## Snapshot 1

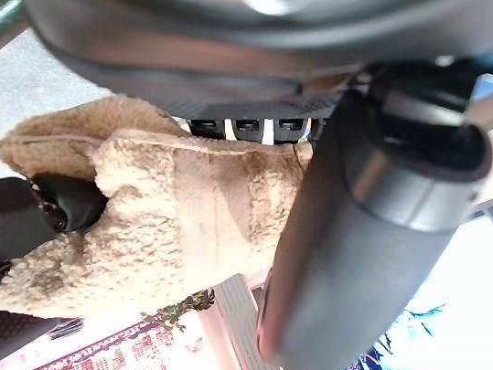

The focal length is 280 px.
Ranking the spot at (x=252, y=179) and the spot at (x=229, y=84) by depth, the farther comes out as the spot at (x=252, y=179).
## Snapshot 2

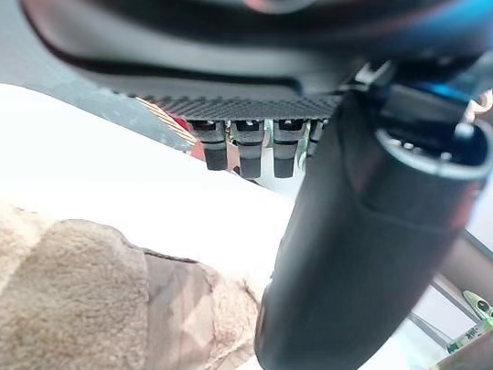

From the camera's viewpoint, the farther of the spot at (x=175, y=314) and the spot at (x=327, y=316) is the spot at (x=175, y=314).
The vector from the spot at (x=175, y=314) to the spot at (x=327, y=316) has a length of 75 mm.
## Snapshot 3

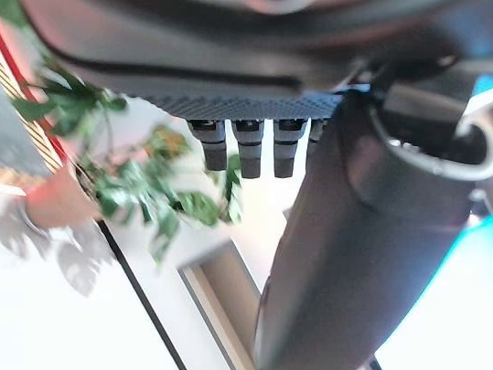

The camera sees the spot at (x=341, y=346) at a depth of 69 mm.
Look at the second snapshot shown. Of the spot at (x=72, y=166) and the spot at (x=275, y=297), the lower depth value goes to the spot at (x=275, y=297).
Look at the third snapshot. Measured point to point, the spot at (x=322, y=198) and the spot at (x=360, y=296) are 24 mm apart.
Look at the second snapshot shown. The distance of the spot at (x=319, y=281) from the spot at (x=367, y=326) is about 16 mm.
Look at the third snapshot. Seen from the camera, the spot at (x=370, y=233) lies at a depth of 53 mm.
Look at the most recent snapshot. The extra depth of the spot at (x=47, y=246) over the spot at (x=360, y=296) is 849 mm.
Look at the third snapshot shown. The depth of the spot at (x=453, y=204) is 46 mm.
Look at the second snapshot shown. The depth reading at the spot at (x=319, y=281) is 62 mm.
